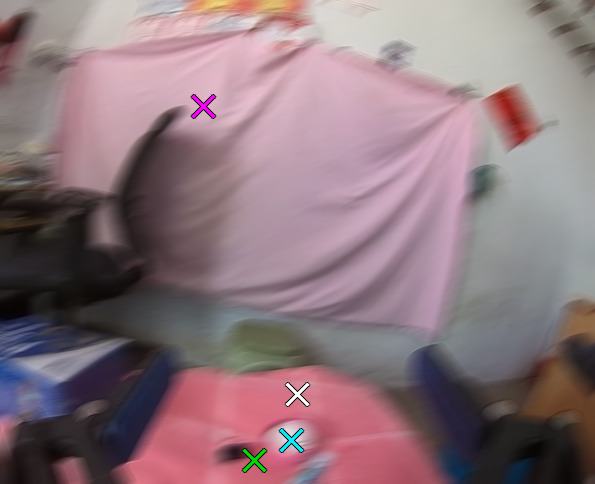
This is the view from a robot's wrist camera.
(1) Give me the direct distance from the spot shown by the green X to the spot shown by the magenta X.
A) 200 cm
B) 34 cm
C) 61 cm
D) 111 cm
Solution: D
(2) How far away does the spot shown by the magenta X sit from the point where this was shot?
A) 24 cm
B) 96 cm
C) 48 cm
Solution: B
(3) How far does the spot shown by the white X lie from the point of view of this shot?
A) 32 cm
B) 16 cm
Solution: A
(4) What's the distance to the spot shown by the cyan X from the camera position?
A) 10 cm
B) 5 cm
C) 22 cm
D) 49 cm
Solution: C
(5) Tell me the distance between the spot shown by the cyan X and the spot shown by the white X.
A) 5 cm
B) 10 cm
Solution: B
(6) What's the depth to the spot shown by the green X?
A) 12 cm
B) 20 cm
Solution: B
